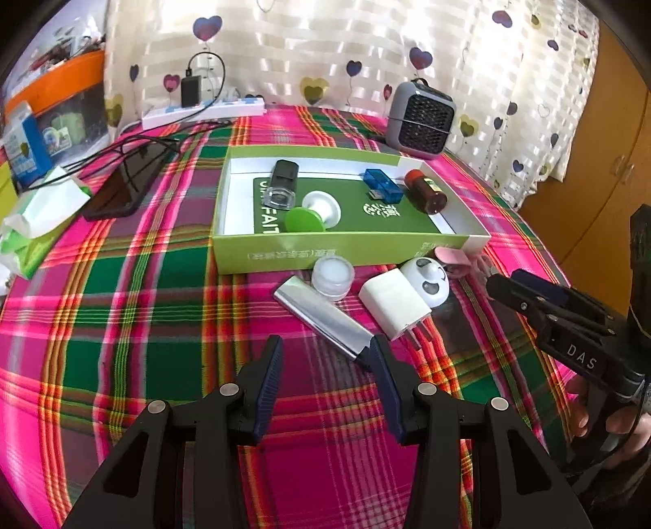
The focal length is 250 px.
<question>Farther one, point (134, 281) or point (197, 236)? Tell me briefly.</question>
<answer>Point (197, 236), I'd say.</answer>
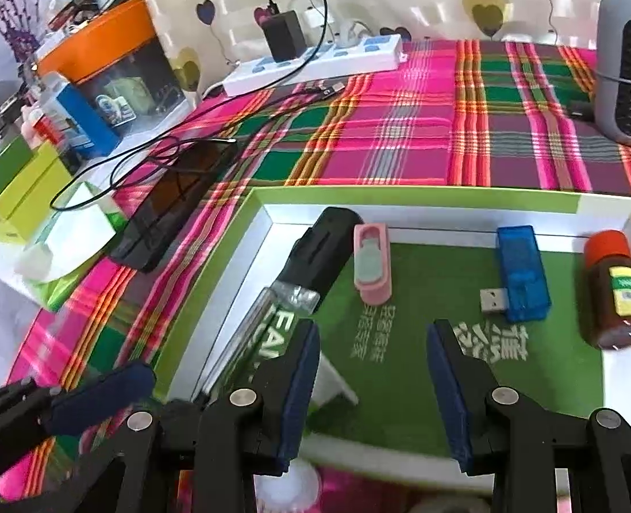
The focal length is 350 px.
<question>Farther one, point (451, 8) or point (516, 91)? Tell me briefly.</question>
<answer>Point (451, 8), I'd say.</answer>
